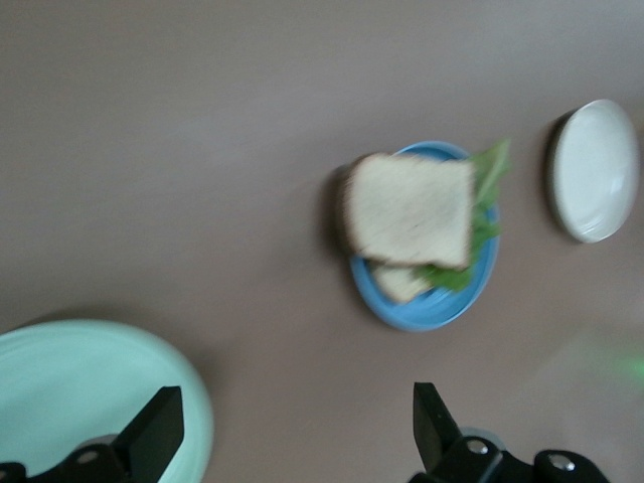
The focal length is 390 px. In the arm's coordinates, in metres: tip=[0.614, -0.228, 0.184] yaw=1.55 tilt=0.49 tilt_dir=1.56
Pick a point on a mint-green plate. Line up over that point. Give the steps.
Mint-green plate: pixel (76, 377)
Spot straight below the gripper: (207, 303)
Error right in the image ≈ -0.099 m
Error up in the image ≈ -0.042 m
Image right, in the arm's axes = (cos(yaw), sin(yaw)) = (cos(1.55), sin(1.55)) = (0.021, 1.000)
Image up, in the arm's axes = (-sin(yaw), cos(yaw)) = (-1.000, 0.021)
Move = error right * image right + error up * image up = -0.099 * (0.021, 1.000) + (-0.042) * (-1.000, 0.021) = (0.040, -0.100) m
Target = tip + move = (0.614, -0.228) + (0.040, -0.100) = (0.654, -0.328) m
Length of the move = sqrt(0.040^2 + (-0.100)^2) = 0.108 m
Lined up before moving (within 0.02 m)? 0.108 >= 0.02, so no
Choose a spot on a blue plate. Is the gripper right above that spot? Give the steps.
Blue plate: pixel (435, 307)
Spot straight below the gripper: (207, 303)
Error right in the image ≈ 0.249 m
Error up in the image ≈ -0.034 m
Image right, in the arm's axes = (cos(yaw), sin(yaw)) = (cos(1.55), sin(1.55)) = (0.021, 1.000)
Image up, in the arm's axes = (-sin(yaw), cos(yaw)) = (-1.000, 0.021)
Move = error right * image right + error up * image up = 0.249 * (0.021, 1.000) + (-0.034) * (-1.000, 0.021) = (0.039, 0.248) m
Target = tip + move = (0.614, -0.228) + (0.039, 0.248) = (0.653, 0.020) m
Length of the move = sqrt(0.039^2 + 0.248^2) = 0.251 m
Lined up (within 0.02 m)? 0.251 >= 0.02, so no
